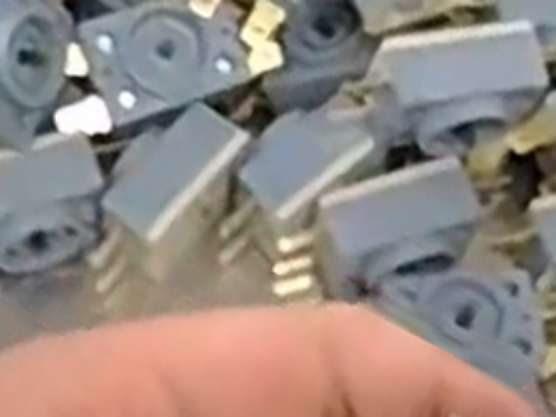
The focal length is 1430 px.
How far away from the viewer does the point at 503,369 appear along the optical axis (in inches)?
13.22

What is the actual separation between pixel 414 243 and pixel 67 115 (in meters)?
0.09

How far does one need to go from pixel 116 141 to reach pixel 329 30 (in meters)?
0.06

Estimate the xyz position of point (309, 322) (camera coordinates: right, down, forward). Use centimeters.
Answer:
(0.5, 1.6, 20.3)

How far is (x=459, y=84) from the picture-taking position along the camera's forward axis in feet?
1.08

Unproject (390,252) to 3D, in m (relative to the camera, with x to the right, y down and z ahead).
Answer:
(0.027, 0.010, 0.340)

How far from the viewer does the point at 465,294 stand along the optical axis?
0.34 m

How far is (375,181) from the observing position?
0.35 metres

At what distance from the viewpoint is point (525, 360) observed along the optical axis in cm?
33.6

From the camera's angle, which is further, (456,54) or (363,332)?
(456,54)

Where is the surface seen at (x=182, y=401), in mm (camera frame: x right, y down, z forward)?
(-13, 26, 194)

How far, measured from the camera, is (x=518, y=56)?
335mm

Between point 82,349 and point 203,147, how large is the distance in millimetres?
155

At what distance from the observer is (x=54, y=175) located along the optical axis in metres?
0.34

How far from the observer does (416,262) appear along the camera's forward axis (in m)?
0.34

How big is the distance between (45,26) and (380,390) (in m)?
0.17

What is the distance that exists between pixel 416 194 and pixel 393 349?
15.0 centimetres

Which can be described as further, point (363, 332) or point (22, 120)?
point (22, 120)

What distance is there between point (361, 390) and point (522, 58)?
0.16 m

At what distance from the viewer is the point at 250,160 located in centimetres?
34.8
